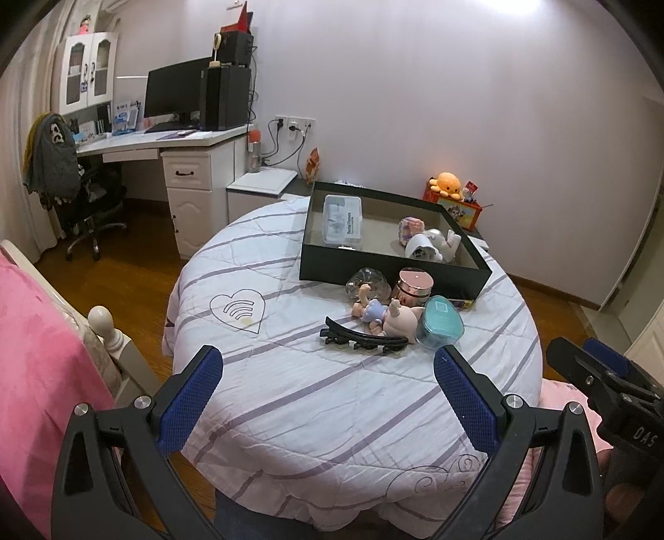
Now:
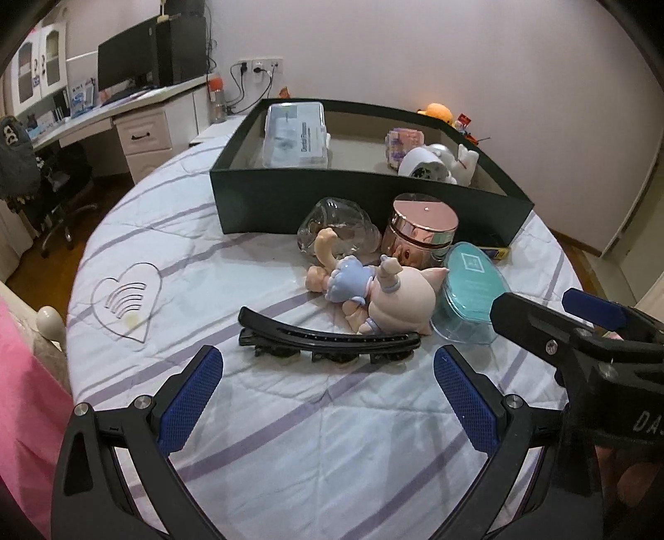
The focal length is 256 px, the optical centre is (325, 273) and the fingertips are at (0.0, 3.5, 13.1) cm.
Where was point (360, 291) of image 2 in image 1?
[379, 316]
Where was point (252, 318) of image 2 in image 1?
[331, 322]
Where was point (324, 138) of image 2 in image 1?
[361, 225]
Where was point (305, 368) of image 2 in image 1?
[350, 351]
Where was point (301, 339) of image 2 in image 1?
[352, 335]
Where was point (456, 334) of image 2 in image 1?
[428, 342]
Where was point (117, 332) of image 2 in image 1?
[236, 327]
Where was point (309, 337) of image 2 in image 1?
[355, 334]
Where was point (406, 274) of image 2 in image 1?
[403, 309]
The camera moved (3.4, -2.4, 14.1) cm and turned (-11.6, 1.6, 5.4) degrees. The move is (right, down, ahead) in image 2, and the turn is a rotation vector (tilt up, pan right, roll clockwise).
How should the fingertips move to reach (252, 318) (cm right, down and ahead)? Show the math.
Match in image 1: (331, 322)
Lens distortion: small
With the camera's turn undone = (331, 322) rotated by (11.6, -1.6, -5.4) degrees = (326, 269)
Disparity in x = 326 - 252 = 74 px
Pixels from centre = 326 - 325 = 1 px
Depth = (focal length × move right - pixels from centre × move ahead) / disparity = (256 × 3.4 - 1 × 14.1) / 74 = (870.4 - 14.1) / 74 = 856.3 / 74 = 11.6 cm
Right of the camera ≈ -3.5 cm
Down from the camera ≈ 2.1 cm
From the fingertips = (right, down, depth) - fingertips = (-3.5, 2.1, 11.6) - (0.0, 3.5, 13.1) = (-3.5, -1.4, -1.5) cm
If I closed now, would that point be between the fingertips? maybe
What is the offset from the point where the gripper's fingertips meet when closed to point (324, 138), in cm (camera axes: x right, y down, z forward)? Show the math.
Match in image 1: (361, 225)
Lens distortion: too large to triangulate
Depth by eye ≈ 22.0 cm
Right of the camera ≈ -0.1 cm
Down from the camera ≈ -12.9 cm
From the fingertips = (right, down, depth) - fingertips = (-0.1, -12.9, 22.0) - (0.0, 3.5, 13.1) = (-0.1, -16.4, 8.9) cm
If I closed now, would that point be between the fingertips? no
